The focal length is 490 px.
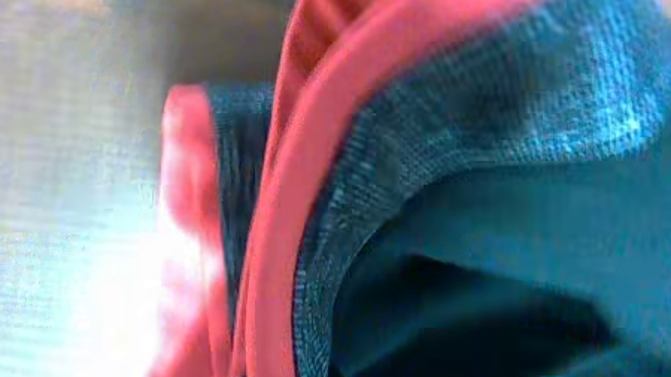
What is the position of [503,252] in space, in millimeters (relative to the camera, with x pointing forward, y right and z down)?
(196, 65, 25)

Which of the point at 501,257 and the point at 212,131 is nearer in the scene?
the point at 212,131

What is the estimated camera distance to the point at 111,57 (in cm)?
16.5

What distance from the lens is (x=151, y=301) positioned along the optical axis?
0.574 feet

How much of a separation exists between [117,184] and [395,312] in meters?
0.115

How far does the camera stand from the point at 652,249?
0.212m

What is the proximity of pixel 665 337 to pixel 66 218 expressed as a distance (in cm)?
25.4

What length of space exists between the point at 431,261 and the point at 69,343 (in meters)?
0.142

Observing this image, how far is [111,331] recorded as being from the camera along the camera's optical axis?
17.3 centimetres

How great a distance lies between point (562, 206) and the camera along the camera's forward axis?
0.198 m

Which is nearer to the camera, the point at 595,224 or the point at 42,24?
the point at 42,24

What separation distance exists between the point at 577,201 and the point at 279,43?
130mm

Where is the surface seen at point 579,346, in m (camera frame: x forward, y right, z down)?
(0.214, 0.103, 0.068)

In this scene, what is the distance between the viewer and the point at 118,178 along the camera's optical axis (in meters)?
0.169

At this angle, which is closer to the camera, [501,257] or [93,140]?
[93,140]

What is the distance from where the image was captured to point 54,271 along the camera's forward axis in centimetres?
16.7

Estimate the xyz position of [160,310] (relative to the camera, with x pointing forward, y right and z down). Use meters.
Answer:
(0.172, -0.065, 0.046)

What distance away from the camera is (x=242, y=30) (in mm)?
173

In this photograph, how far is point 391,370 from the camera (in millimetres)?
192

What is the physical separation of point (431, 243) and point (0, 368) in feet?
0.558

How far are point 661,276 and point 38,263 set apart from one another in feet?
0.824
